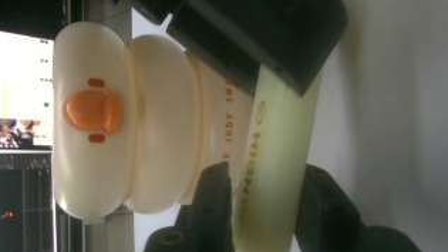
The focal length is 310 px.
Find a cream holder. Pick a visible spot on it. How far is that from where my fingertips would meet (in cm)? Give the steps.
Where the fingertips would meet: pixel (258, 190), depth ≈ 11.4 cm
Cream holder: pixel (152, 116), depth ≈ 13.9 cm
Forward = object depth - fingertip depth = 13.9 - 11.4 = 2.5 cm
Right of the fingertips ≈ -4.5 cm
Down from the fingertips ≈ -3.2 cm
Straight-line distance = √(forward² + right² + down²) = √(2.5² + (-4.5)² + (-3.2)²) = 6.1 cm
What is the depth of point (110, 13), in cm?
155.4
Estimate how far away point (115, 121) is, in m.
0.13
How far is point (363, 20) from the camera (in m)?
0.11
